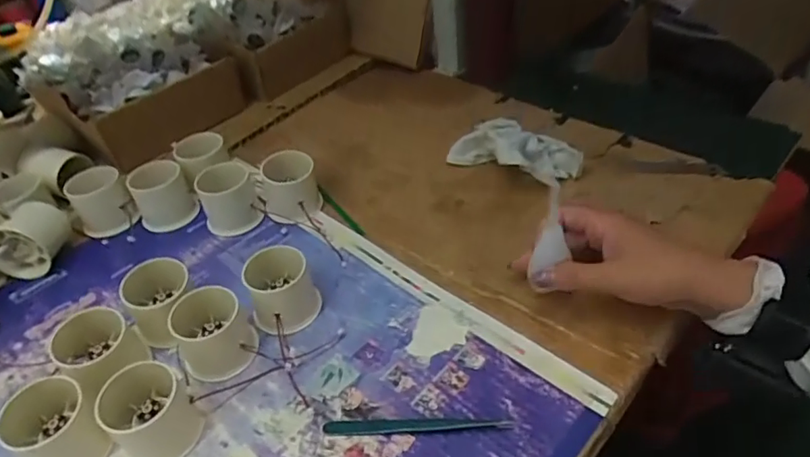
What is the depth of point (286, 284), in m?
0.416
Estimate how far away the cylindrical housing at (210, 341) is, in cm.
41.4
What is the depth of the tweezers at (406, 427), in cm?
36.7
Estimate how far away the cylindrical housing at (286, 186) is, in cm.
53.0
